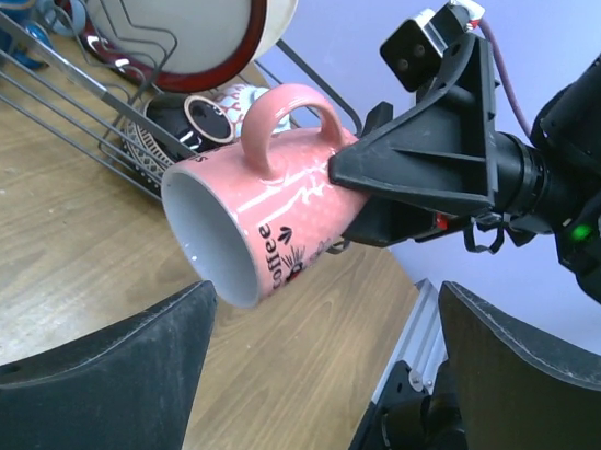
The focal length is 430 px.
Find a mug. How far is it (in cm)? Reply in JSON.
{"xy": [255, 209], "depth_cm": 16.0}
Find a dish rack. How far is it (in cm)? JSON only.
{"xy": [108, 129], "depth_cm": 37.8}
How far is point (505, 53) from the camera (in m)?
0.557
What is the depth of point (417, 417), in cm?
45.7
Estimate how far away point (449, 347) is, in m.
0.139
